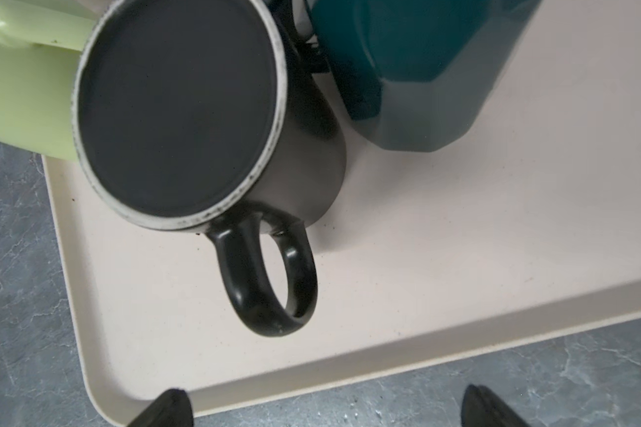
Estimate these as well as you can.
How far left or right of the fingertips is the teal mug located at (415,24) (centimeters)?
right by 2.2

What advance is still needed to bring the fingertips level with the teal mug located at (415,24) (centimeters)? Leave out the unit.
3.5

